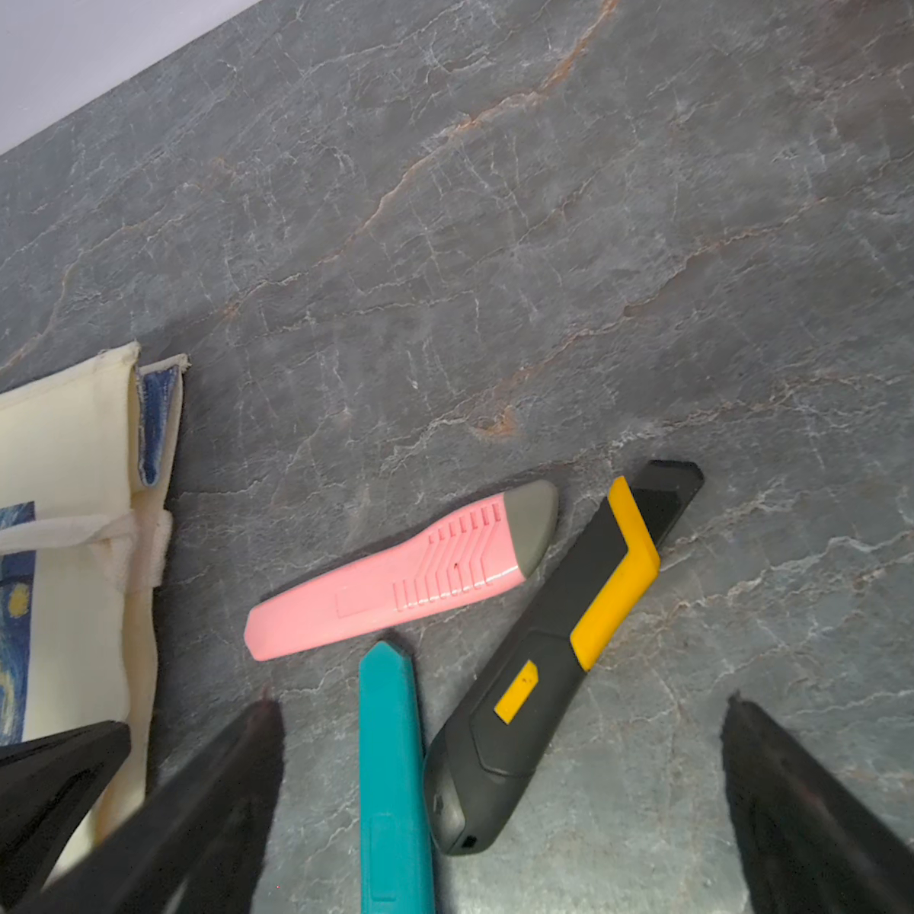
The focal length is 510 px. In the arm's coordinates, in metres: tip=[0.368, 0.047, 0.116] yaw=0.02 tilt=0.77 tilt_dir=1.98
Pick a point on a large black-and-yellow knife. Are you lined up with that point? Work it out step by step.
Large black-and-yellow knife: at (548, 674)
Going straight down, the gripper lands at: (590, 665)
Error right in the image ≈ -0.014 m
Error up in the image ≈ -0.004 m
Image right, in the arm's axes = (cos(yaw), sin(yaw)) = (cos(0.02), sin(0.02)) = (1.000, 0.020)
Image up, in the arm's axes = (-sin(yaw), cos(yaw)) = (-0.020, 1.000)
Move = error right * image right + error up * image up = -0.014 * (1.000, 0.020) + (-0.004) * (-0.020, 1.000) = (-0.014, -0.004) m
Target = tip + move = (0.368, 0.047) + (-0.014, -0.004) = (0.354, 0.043) m
Distance to move = sqrt((-0.014)^2 + (-0.004)^2) = 0.015 m
Lined up (within 0.02 m)? 0.015 < 0.02, so yes
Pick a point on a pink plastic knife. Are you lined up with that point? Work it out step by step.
Pink plastic knife: at (397, 579)
Going straight down, the gripper lands at: (590, 665)
Error right in the image ≈ -0.078 m
Error up in the image ≈ 0.026 m
Image right, in the arm's axes = (cos(yaw), sin(yaw)) = (cos(0.02), sin(0.02)) = (1.000, 0.020)
Image up, in the arm's axes = (-sin(yaw), cos(yaw)) = (-0.020, 1.000)
Move = error right * image right + error up * image up = -0.078 * (1.000, 0.020) + 0.026 * (-0.020, 1.000) = (-0.079, 0.024) m
Target = tip + move = (0.368, 0.047) + (-0.079, 0.024) = (0.289, 0.071) m
Distance to move = sqrt((-0.079)^2 + 0.024^2) = 0.083 m
Lined up (within 0.02 m)? 0.083 >= 0.02, so no
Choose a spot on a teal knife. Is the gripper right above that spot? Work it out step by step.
Teal knife: at (390, 761)
Going straight down, the gripper lands at: (590, 665)
Error right in the image ≈ -0.079 m
Error up in the image ≈ -0.037 m
Image right, in the arm's axes = (cos(yaw), sin(yaw)) = (cos(0.02), sin(0.02)) = (1.000, 0.020)
Image up, in the arm's axes = (-sin(yaw), cos(yaw)) = (-0.020, 1.000)
Move = error right * image right + error up * image up = -0.079 * (1.000, 0.020) + (-0.037) * (-0.020, 1.000) = (-0.078, -0.039) m
Target = tip + move = (0.368, 0.047) + (-0.078, -0.039) = (0.290, 0.008) m
Distance to move = sqrt((-0.078)^2 + (-0.039)^2) = 0.087 m
Lined up (within 0.02 m)? 0.087 >= 0.02, so no
